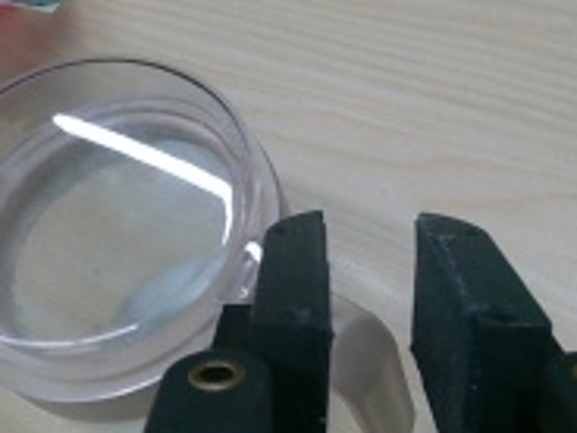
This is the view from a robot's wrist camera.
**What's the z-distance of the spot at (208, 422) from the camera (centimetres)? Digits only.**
6.3

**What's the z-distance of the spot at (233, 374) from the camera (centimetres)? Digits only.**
7.1

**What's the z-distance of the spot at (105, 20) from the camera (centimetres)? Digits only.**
34.3

